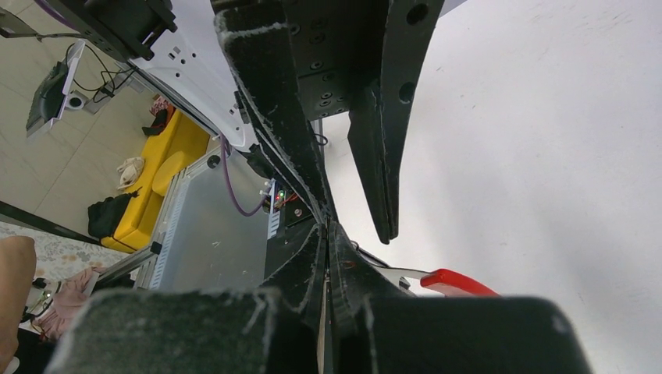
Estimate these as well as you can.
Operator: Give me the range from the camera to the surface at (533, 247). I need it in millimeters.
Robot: 349 millimeters, roughly.
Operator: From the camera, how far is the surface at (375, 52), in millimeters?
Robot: 122 millimeters or so.
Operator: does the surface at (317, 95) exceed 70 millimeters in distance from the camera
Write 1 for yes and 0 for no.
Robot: 1
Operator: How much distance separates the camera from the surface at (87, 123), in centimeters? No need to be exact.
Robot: Estimated at 269 centimeters.
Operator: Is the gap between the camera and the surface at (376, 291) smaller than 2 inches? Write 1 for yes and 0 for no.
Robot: 0
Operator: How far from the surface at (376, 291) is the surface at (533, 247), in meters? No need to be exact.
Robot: ~0.34 meters
